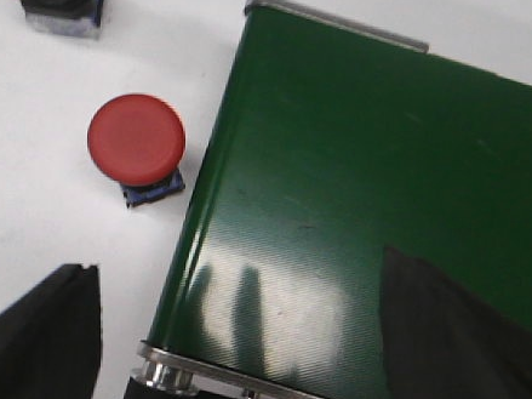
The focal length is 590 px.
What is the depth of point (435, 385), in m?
0.096
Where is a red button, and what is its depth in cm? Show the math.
Location: (135, 131)
Endpoints: (93, 117), (179, 160)
Size in the image = sqrt((179 - 93)^2 + (160 - 117)^2) = 96 px
Actual size ≈ 3.8 cm
Depth = focal length * actual size / size in the image = 590 * 3.8 / 96 = 23.4 cm
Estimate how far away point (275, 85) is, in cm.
25.2
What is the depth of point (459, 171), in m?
0.252
